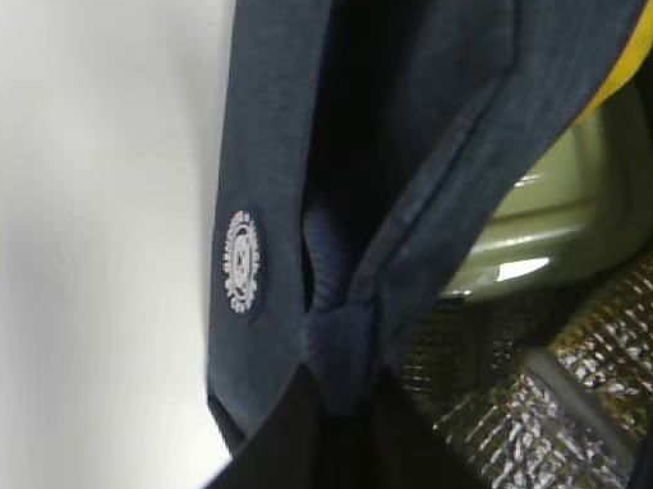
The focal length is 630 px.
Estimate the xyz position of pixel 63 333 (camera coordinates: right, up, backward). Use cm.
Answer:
(-11.8, -4.0, -28.5)

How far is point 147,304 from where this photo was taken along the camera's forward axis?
288 millimetres

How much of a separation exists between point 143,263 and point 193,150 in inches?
2.25

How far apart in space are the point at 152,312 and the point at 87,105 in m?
0.10

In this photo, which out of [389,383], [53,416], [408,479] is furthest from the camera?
[53,416]

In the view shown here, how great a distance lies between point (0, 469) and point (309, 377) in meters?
0.23

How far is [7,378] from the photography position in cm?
28.3

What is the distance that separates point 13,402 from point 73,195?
0.313ft

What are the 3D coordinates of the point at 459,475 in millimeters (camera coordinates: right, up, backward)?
(17, -29, -81)

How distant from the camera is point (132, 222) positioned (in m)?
0.29

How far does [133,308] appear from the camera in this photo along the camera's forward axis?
28.7 cm

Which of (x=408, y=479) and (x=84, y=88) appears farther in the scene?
(x=84, y=88)

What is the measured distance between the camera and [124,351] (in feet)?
0.94

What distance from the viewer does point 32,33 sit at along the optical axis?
0.955ft

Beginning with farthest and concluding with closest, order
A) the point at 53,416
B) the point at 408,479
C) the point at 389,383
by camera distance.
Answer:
1. the point at 53,416
2. the point at 389,383
3. the point at 408,479

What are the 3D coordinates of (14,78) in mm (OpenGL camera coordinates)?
(-143, 76, -290)

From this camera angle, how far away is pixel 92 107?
0.29m

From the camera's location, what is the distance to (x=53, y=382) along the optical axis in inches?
11.19

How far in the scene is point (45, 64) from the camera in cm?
29.1

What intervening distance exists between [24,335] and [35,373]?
0.058 ft

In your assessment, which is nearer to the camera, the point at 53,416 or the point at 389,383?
the point at 389,383

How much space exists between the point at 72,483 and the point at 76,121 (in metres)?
0.16

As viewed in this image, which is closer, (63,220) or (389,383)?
(389,383)
